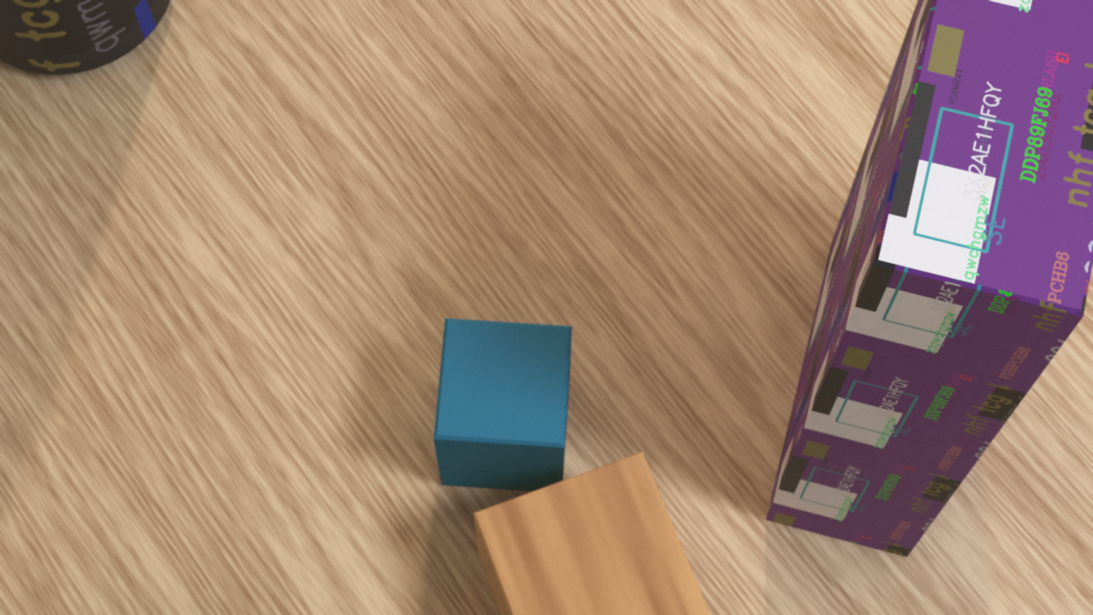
Input: Straight-line distance, the box at (945,268) to the spot at pixel (1047,284)? Give it in inches.
Output: 0.7in.
Input: Does the gap between the lens and the box at (945,268) exceed 20in? Return a boolean.
Output: False
Input: In this picture, how far from the camera is the spot at pixel (1077,87)? Give it in inches.
Output: 14.3in.
Input: How far from the camera would you say the block at (502,404) is? Give it in inches.
Output: 19.0in.
Input: From where this photo was taken, how far away is the spot at pixel (877,347)? Give it in inches.
Output: 15.1in.
Input: distance camera the spot at pixel (920,110)
Give it in inches.
Output: 14.2in.
